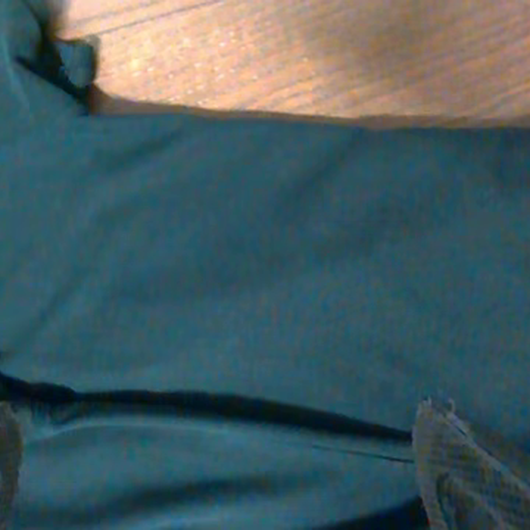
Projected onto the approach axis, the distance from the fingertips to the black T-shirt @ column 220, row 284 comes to seven inches.
